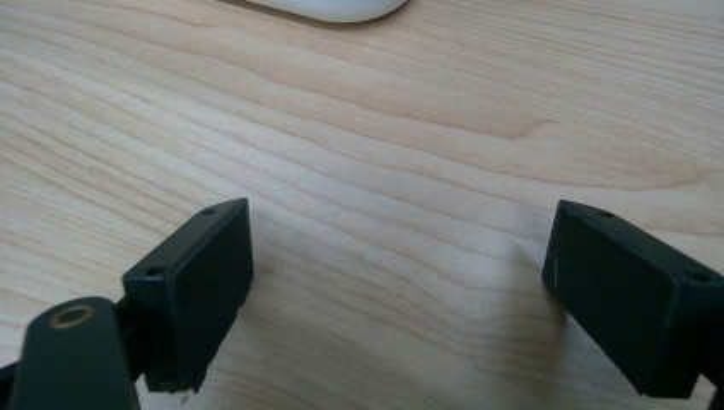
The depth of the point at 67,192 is 4.7 in.
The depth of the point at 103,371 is 1.9 in.
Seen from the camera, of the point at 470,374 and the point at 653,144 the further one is the point at 653,144.
